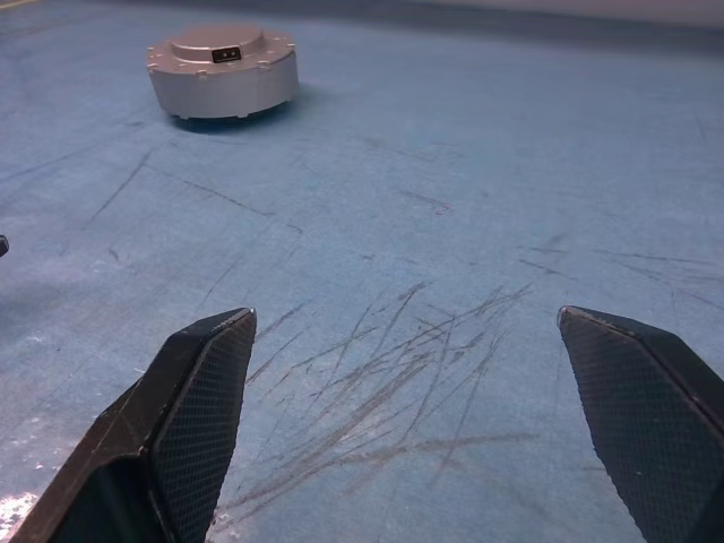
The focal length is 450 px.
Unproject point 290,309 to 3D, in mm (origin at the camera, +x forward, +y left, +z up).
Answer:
(173, 25, -15)

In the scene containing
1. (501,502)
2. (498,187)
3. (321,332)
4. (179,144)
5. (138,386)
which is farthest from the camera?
(179,144)

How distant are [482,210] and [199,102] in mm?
186

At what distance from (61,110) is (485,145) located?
30.3 cm

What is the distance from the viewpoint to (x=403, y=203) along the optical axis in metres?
0.224

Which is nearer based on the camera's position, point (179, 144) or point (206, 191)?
point (206, 191)

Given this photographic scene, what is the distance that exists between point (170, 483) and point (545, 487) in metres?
0.103

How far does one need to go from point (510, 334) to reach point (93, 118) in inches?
12.33

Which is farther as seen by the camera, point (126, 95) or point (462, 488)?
point (126, 95)

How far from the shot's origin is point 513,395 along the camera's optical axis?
143 mm

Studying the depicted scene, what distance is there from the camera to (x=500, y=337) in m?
0.160

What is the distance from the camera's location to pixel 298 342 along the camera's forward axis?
0.161 metres

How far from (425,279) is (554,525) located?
95 millimetres

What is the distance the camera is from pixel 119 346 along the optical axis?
0.161m

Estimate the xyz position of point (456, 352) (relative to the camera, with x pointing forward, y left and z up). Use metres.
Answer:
(0.156, -0.035, -0.028)

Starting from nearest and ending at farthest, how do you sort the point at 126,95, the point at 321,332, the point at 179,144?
the point at 321,332
the point at 179,144
the point at 126,95

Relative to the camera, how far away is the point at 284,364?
15.4 cm

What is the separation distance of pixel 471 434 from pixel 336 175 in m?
0.158

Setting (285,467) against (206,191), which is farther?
(206,191)

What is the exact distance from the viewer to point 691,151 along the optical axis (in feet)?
0.861

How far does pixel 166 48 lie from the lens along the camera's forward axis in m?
0.294

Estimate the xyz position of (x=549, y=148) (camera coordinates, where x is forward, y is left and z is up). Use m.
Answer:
(0.267, -0.116, 0.074)

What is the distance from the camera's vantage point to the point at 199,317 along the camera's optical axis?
17.0 centimetres
